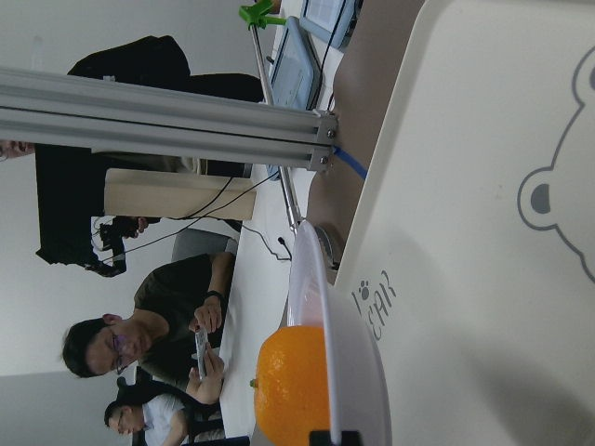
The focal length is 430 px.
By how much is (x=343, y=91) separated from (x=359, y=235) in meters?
0.18

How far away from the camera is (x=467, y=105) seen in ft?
0.99

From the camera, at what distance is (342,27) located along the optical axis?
0.56 metres

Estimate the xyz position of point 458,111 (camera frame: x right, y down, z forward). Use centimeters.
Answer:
(11.6, -7.9, 31.0)

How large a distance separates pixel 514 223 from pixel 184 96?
1.053ft

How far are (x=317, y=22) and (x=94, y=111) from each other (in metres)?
0.40

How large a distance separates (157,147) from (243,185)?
1.898ft

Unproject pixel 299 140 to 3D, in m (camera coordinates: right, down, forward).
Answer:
(0.002, -0.092, 0.491)

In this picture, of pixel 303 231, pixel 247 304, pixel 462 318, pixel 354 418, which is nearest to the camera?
pixel 354 418

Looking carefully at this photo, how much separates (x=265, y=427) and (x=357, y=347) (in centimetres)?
6.3

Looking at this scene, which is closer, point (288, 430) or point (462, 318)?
point (288, 430)

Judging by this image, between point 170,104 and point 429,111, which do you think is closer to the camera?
point 429,111

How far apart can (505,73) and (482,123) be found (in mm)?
33

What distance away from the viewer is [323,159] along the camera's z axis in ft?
1.68

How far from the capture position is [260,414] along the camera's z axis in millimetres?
194

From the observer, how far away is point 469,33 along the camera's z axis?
0.998 ft

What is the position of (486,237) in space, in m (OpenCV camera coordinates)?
(0.122, 0.010, 0.277)

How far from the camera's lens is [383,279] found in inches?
15.41

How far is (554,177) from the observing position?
23.6 cm

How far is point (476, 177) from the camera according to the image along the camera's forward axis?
0.29 meters

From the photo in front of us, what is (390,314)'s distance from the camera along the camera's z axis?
37.4cm

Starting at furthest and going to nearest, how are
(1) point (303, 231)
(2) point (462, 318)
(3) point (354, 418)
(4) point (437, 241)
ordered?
(4) point (437, 241) → (2) point (462, 318) → (1) point (303, 231) → (3) point (354, 418)

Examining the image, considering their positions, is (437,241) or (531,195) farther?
(437,241)
